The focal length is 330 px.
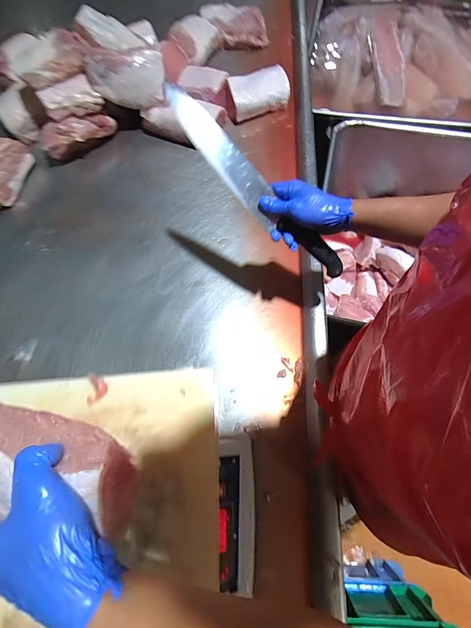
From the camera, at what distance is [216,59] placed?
98.2 centimetres

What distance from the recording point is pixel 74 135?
2.746 feet

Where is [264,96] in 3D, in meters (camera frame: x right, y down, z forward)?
(0.079, -0.552, 0.819)

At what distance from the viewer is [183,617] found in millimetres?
222

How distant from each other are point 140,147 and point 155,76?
16.9cm

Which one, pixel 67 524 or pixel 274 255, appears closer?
pixel 67 524

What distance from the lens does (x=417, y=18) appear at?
1.173m

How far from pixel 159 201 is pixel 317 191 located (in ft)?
1.532

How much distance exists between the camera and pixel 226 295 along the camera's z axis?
2.187 feet

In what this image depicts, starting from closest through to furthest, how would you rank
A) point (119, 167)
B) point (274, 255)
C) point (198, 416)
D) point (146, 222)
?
point (198, 416) < point (274, 255) < point (146, 222) < point (119, 167)

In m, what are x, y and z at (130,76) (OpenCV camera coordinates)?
(-0.241, -0.563, 0.801)

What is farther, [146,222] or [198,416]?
[146,222]

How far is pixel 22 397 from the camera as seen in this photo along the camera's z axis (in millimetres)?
452

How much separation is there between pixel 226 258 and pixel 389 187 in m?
0.759

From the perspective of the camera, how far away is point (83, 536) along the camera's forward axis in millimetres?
242

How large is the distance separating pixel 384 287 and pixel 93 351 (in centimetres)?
92.5

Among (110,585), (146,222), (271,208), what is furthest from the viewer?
(146,222)

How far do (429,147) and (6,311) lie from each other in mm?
1185

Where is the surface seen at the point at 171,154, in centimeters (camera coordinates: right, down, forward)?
(-15.8, -41.2, 86.3)

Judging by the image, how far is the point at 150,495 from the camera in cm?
39.3

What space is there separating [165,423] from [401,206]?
417 mm

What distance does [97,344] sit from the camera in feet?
2.251

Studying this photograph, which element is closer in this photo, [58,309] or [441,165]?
[58,309]
